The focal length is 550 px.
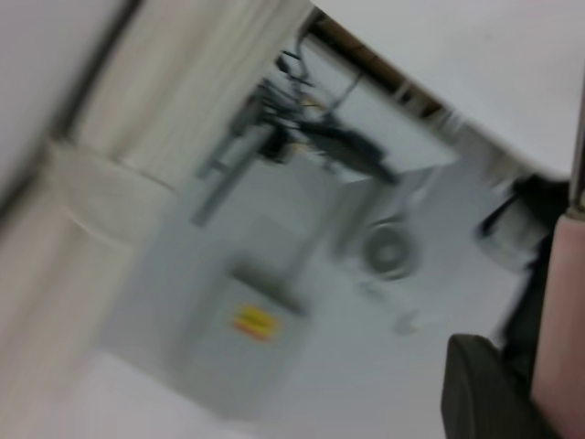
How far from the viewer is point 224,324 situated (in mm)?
2858

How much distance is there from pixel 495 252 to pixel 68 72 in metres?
2.335

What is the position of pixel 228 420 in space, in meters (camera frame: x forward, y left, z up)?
(2.906, 0.311, -1.018)

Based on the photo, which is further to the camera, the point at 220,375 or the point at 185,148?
the point at 220,375

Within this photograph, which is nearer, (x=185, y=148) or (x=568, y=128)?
(x=568, y=128)

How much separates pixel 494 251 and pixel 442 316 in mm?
392

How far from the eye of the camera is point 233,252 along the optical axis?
2838 millimetres

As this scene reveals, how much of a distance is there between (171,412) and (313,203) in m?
1.311

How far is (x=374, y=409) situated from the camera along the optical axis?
9.526 feet

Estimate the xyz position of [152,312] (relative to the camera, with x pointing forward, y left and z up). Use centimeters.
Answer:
(286.2, 69.6, -45.2)

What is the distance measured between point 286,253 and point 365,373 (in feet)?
2.442

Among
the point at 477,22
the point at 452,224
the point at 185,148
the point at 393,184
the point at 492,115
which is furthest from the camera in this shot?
the point at 452,224

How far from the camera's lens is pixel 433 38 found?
0.581m

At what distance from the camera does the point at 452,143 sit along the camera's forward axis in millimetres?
1142

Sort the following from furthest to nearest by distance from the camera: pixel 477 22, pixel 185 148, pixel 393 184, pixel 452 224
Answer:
pixel 452 224, pixel 393 184, pixel 185 148, pixel 477 22

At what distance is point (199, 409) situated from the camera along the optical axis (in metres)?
2.901

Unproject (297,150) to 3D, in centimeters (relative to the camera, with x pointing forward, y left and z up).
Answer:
(253.4, -4.4, 33.8)

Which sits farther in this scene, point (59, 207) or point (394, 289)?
point (394, 289)

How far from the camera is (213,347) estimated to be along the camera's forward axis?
2.868 meters

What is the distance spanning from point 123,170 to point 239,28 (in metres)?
0.238

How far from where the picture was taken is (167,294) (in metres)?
2.854

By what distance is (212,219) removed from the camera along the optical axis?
281.9 centimetres

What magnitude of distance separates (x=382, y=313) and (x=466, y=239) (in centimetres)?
57.7
